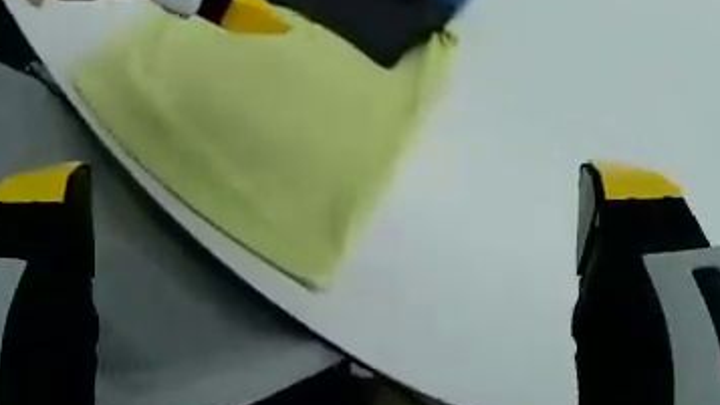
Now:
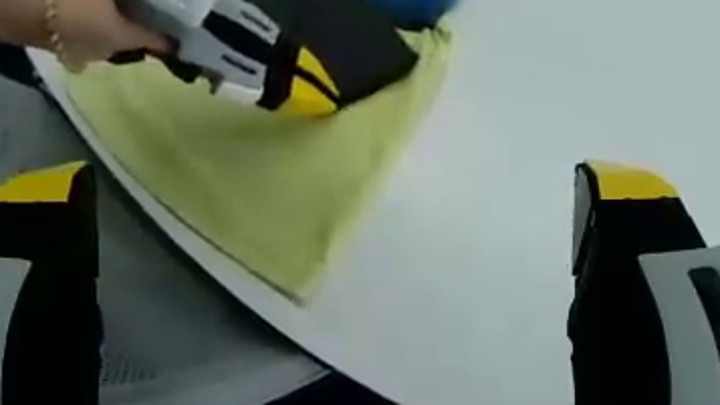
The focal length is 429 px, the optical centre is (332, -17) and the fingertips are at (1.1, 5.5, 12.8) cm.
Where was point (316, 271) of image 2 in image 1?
[332, 261]
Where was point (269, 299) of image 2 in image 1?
[282, 286]
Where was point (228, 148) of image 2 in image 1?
[240, 138]
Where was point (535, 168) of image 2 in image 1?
[537, 168]
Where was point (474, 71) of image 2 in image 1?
[479, 77]
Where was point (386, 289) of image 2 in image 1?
[398, 277]
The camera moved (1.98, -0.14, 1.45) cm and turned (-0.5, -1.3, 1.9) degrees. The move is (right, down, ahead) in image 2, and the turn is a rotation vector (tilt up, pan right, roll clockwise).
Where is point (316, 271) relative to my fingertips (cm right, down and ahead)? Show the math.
In image 1: (332, 261)
Lens distortion: too large to triangulate
Depth ≈ 22.5 cm
Right of the camera ≈ -1.0 cm
Down from the camera ≈ 18.1 cm
From the fingertips = (right, down, depth) - fingertips = (-1.0, 18.1, 22.5) - (1.1, 5.5, 12.8) = (-2.1, 12.6, 9.7) cm
Between the fingers? no
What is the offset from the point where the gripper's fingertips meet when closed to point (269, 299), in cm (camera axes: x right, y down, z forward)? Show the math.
In image 1: (282, 286)
Lens distortion: too large to triangulate
Depth ≈ 21.6 cm
Right of the camera ≈ -4.0 cm
Down from the camera ≈ 20.1 cm
From the fingertips = (right, down, depth) - fingertips = (-4.0, 20.1, 21.6) - (1.1, 5.5, 12.8) = (-5.1, 14.6, 8.8) cm
Between the fingers? no
